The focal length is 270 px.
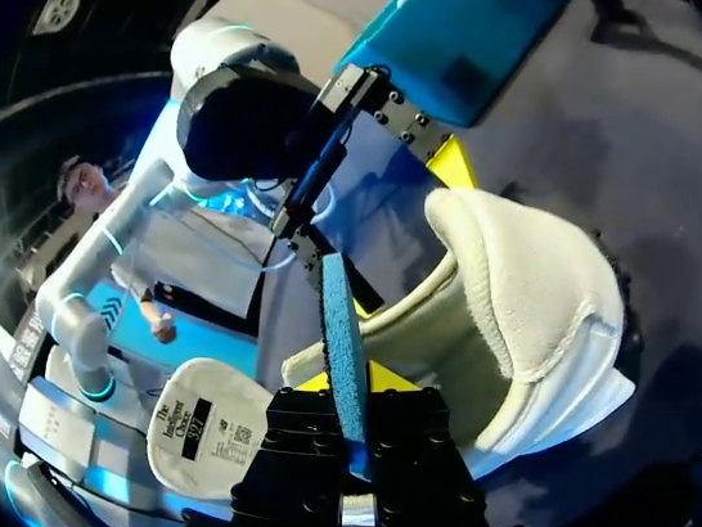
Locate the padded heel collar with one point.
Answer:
[521, 319]

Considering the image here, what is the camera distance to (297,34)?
126.5 centimetres

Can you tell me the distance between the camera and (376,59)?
8.40 inches

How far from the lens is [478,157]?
0.221m

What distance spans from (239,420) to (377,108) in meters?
0.191

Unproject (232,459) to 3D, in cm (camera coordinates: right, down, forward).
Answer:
(-6.5, 10.5, 10.7)

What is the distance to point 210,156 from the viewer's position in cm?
13.1

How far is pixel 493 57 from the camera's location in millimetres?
194

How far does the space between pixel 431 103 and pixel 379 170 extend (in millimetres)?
161

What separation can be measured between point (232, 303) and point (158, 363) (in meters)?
1.817

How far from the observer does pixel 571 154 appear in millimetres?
133

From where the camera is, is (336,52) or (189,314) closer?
(336,52)

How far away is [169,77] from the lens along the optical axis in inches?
138.40

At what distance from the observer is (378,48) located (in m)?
0.187

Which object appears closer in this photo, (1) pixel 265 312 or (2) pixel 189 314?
(1) pixel 265 312

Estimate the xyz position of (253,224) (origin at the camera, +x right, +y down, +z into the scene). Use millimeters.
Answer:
(-380, -153, 1006)

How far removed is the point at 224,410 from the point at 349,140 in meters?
0.668

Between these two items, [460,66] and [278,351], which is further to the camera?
[278,351]
